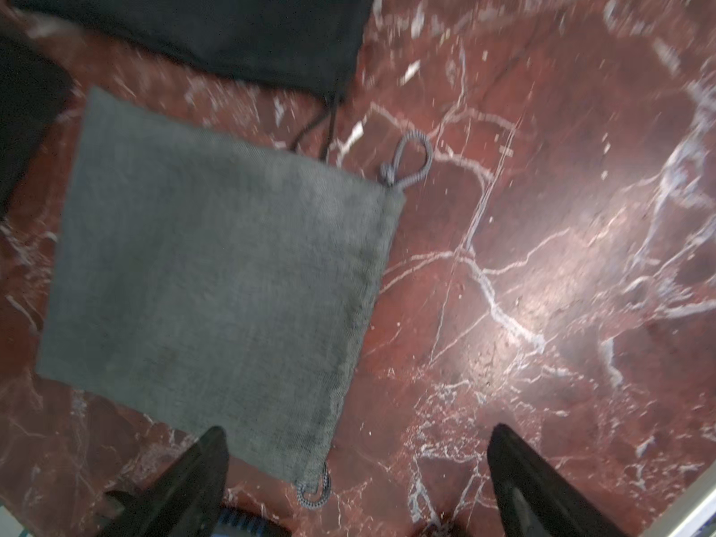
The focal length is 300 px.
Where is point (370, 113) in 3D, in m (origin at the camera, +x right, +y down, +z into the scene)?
(0.009, -0.099, 0.204)

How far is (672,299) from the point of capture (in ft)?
0.617

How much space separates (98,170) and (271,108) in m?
0.137

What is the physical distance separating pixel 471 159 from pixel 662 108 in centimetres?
11.3

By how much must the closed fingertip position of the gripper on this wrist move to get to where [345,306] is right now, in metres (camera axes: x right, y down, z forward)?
(-0.009, -0.025, 0.116)

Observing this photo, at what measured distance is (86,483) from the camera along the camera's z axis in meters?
0.252

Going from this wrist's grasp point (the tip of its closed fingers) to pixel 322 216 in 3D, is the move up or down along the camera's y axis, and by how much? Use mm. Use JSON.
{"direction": "up", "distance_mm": 82}

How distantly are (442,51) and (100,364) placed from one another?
13.18 inches

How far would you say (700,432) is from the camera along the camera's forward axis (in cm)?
19.1

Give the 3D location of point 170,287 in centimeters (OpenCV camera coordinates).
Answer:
(-14.3, 1.4, 23.0)

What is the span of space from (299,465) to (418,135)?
236 mm

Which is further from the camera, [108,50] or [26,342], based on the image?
[26,342]

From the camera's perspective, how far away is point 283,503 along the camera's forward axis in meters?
0.230

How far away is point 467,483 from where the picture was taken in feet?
0.692

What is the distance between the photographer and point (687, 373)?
0.189 metres

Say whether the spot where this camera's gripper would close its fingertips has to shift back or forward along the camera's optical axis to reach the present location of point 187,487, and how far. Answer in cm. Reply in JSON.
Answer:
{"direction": "back", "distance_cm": 2.2}

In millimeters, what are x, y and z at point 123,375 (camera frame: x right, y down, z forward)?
(-187, 80, 240)

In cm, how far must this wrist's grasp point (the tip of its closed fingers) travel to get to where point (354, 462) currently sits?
15.0

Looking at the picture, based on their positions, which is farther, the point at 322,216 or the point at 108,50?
the point at 108,50

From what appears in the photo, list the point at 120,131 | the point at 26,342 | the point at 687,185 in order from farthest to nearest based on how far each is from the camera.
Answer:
the point at 26,342 > the point at 120,131 > the point at 687,185

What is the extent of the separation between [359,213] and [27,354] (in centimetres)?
30.1

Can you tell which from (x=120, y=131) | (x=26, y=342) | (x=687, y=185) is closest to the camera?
(x=687, y=185)

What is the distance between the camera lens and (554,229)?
0.636 feet

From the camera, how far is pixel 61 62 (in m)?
0.231

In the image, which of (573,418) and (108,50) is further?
(108,50)

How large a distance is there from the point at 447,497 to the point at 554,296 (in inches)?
5.92

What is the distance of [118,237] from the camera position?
0.229m
